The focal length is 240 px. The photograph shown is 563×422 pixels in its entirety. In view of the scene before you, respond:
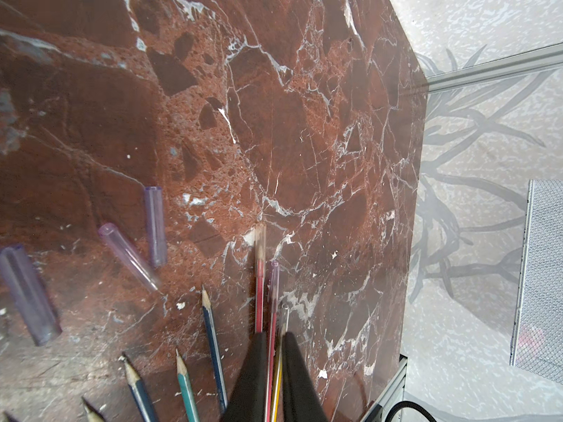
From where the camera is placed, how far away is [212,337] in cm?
18.3

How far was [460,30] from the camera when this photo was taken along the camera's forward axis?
51.1 centimetres

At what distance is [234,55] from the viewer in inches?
7.29

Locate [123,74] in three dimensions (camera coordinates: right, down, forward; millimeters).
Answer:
(-90, -73, 131)

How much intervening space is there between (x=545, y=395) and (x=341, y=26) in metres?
0.789

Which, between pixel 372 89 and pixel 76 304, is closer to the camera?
pixel 76 304

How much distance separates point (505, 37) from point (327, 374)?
0.721 metres

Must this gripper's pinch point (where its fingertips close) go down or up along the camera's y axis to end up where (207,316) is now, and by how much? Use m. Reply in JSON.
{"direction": "down", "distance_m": 0.026}

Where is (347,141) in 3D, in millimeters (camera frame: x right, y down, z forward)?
(90, -90, 332)

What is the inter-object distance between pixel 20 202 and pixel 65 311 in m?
0.056

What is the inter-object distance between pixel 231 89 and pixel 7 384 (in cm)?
20.5

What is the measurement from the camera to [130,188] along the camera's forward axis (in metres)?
0.138

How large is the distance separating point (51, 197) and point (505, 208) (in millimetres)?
798

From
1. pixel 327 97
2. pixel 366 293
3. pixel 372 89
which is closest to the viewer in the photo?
pixel 327 97

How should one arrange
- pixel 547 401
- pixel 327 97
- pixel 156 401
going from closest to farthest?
1. pixel 156 401
2. pixel 327 97
3. pixel 547 401

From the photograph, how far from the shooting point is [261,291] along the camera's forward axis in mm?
220

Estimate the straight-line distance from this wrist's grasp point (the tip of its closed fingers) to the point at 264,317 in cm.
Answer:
14.9

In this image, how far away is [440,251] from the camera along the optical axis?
65.8cm

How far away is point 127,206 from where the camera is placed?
0.138m

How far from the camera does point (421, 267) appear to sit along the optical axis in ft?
2.241

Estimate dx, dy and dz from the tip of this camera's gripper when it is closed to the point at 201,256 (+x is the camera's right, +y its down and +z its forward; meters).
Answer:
(-0.057, -0.018, 0.082)

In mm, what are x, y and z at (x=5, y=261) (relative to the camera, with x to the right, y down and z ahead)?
(-121, 21, 99)

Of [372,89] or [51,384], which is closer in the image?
[51,384]

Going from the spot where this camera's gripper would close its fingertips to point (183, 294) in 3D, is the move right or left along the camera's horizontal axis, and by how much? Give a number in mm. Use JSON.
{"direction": "left", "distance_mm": 67}

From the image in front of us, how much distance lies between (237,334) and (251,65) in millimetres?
219

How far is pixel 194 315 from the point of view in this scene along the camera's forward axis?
6.95 inches
